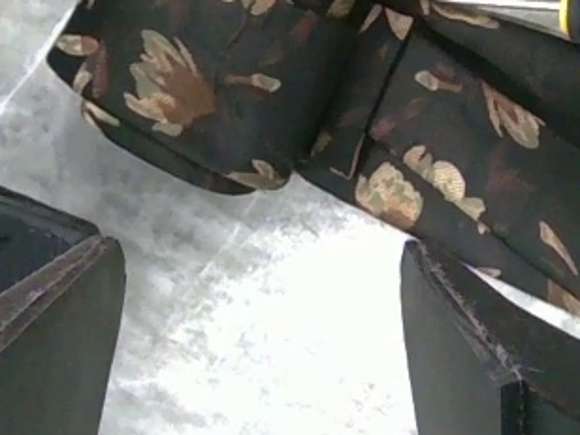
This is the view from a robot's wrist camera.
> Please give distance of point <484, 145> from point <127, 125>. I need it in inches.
About 3.9 in.
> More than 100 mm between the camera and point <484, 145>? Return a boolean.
True
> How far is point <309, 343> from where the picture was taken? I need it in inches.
About 10.6 in.
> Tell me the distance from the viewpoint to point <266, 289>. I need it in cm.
About 27.4 cm.
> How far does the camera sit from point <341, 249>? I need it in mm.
About 259 mm.
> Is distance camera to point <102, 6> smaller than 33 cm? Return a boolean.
True
